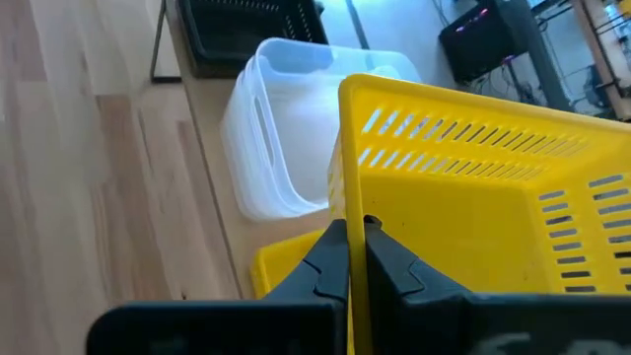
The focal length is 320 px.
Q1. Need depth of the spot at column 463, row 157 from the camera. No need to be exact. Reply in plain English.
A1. Roughly 17 centimeters from the viewpoint.

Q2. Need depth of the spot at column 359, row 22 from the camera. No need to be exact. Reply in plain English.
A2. Roughly 223 centimeters from the viewpoint.

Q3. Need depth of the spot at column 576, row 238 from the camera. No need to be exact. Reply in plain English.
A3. Roughly 19 centimeters from the viewpoint.

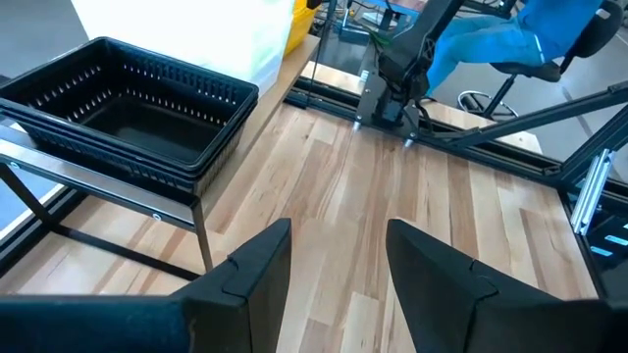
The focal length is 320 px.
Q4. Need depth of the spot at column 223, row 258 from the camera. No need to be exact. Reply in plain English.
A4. Roughly 40 centimeters from the viewpoint.

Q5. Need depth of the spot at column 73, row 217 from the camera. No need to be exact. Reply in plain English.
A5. Roughly 39 centimeters from the viewpoint.

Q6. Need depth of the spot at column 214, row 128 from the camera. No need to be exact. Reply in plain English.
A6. Roughly 31 centimeters from the viewpoint.

